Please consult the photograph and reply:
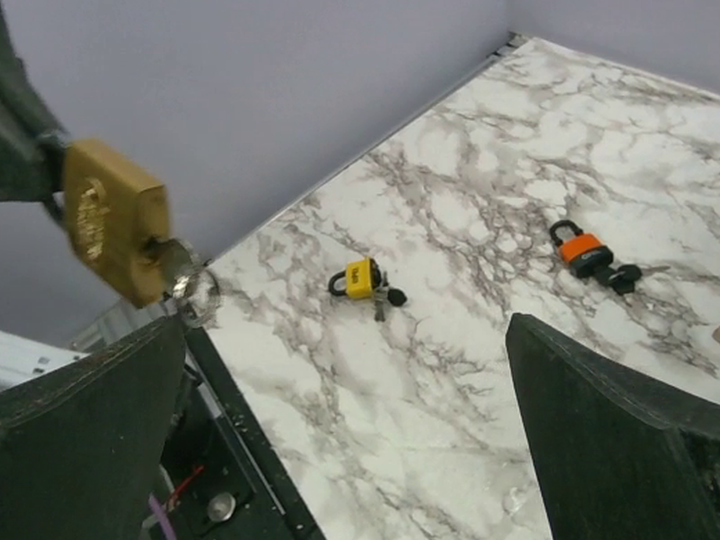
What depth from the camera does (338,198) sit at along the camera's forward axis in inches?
31.60

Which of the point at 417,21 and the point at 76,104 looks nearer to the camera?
the point at 76,104

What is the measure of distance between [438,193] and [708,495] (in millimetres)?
700

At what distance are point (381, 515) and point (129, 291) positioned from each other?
447mm

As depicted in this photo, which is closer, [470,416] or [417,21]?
[470,416]

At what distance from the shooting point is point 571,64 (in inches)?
32.68

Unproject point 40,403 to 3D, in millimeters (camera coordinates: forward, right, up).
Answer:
(87, -51, -21)

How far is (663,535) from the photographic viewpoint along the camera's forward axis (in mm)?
74

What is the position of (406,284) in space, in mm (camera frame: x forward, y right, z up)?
(670, 57, -18)

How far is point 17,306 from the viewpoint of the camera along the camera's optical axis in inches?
28.59

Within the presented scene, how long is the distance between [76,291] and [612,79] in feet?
2.718

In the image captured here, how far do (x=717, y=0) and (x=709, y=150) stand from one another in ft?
0.584

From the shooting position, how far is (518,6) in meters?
0.900

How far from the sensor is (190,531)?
1.845 ft

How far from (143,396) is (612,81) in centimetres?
83.9

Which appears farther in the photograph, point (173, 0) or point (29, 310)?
point (29, 310)

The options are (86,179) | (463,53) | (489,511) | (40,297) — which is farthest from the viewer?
(463,53)

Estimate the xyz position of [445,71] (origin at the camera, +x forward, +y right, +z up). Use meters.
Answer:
(0.919, 0.146, 0.341)

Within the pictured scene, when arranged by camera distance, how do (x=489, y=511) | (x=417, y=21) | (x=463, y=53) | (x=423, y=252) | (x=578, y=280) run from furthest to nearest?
(x=463, y=53) → (x=417, y=21) → (x=423, y=252) → (x=578, y=280) → (x=489, y=511)

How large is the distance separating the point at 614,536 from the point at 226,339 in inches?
25.78

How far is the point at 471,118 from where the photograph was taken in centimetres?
82.1

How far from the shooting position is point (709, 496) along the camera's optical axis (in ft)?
0.210

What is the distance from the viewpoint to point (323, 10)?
73.8 centimetres
